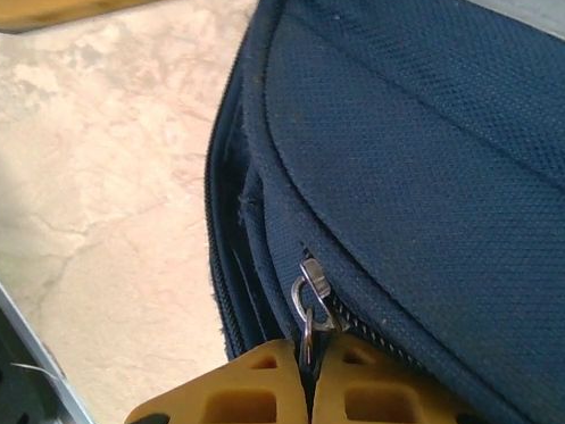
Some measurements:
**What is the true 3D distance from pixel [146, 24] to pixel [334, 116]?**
8.4 inches

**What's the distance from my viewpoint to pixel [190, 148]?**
9.0 inches

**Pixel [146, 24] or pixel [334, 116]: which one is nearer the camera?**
pixel [334, 116]

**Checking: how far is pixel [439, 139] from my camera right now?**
2.9 inches

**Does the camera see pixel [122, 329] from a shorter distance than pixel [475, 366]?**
no

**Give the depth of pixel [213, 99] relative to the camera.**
8.9 inches

